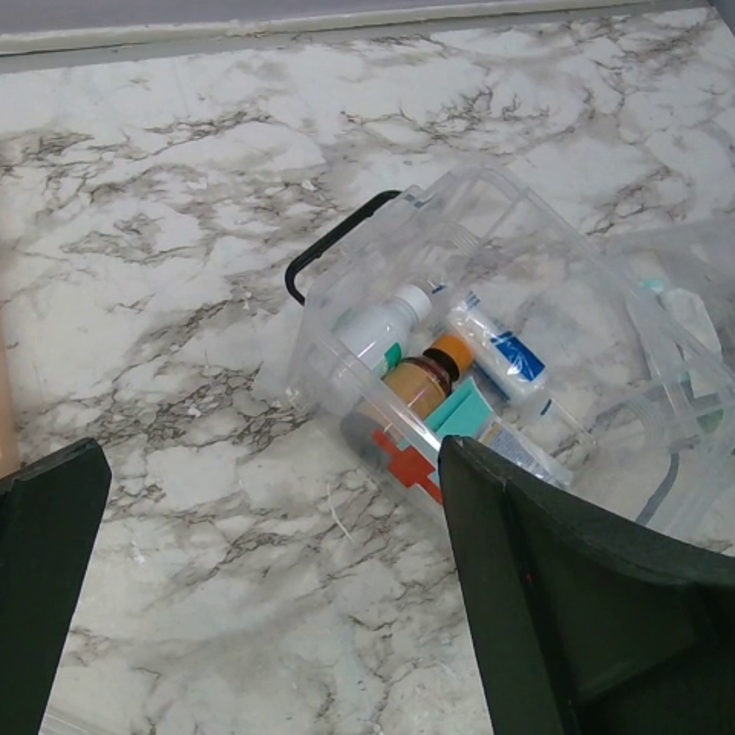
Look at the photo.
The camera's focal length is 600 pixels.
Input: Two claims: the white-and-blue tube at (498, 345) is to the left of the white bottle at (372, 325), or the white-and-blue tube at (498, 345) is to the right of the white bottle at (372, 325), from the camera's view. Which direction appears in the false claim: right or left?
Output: left
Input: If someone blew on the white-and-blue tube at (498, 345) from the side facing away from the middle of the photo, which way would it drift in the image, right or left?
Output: left
